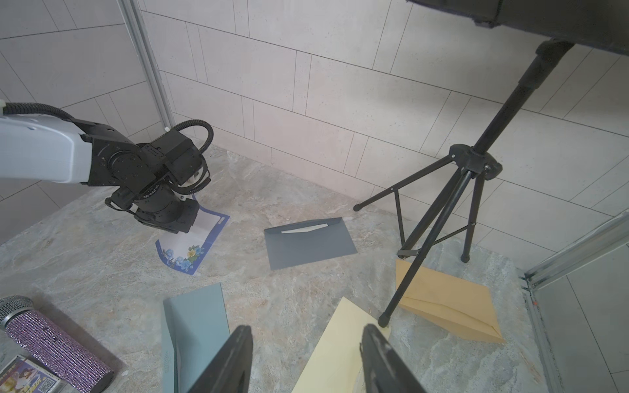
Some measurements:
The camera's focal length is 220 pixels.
Input: To wedge a folded napkin into the gap between the teal envelope located at (195, 328) and the dark grey envelope located at (324, 243), which side of the teal envelope located at (195, 328) should it go against, from the camera's view: left or right?
Output: right
Input: If you read the image row by row starting at the bottom edge, which of the dark grey envelope located at (324, 243) or the teal envelope located at (195, 328) comes up first?
Output: the teal envelope
Input: If the teal envelope located at (195, 328) were exchanged with the dark grey envelope located at (324, 243), would the teal envelope located at (195, 328) have to travel rightward in the camera's view?
Output: yes
